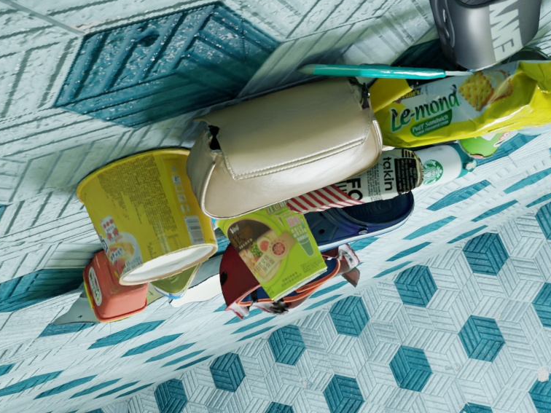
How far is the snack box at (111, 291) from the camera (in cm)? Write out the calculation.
Opposite edges: (101, 249), (101, 322)
Real size ≈ 10.3 cm
Apparent size = 322 - 249 = 73 px
Focal length ≈ 670 px
Distance from the camera = focal length * real size / apparent size = 670 * 10.3 / 73 = 94.5 cm
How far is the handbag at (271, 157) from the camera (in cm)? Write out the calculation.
Opposite edges: (187, 175), (373, 112)
Real size ≈ 20.3 cm
Apparent size = sqrt((373 - 187)^2 + (175 - 112)^2) = 196 px
Distance from the camera = focal length * real size / apparent size = 670 * 20.3 / 196 = 69.4 cm
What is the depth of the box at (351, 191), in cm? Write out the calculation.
Opposite edges: (291, 210), (421, 162)
Real size ≈ 16.5 cm
Apparent size = sqrt((421 - 291)^2 + (210 - 162)^2) = 139 px
Distance from the camera = focal length * real size / apparent size = 670 * 16.5 / 139 = 79.5 cm
